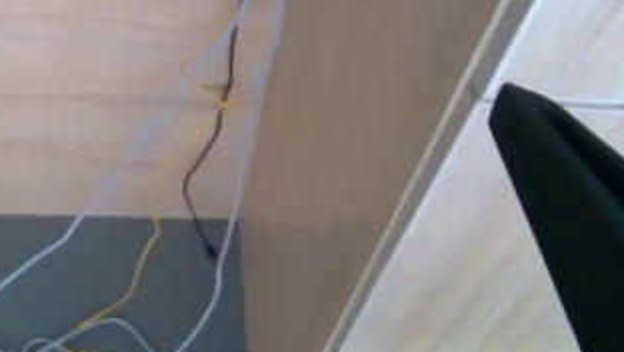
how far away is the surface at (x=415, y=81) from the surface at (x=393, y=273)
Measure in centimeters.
roughly 16 centimeters
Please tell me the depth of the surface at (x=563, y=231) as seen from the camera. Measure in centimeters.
roughly 12 centimeters
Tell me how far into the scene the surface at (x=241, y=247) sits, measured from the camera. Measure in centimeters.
roughly 128 centimeters
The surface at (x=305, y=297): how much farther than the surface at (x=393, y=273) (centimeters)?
roughly 25 centimeters
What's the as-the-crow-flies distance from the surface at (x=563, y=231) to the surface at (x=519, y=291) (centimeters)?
roughly 50 centimeters
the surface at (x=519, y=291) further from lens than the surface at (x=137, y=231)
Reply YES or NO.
NO
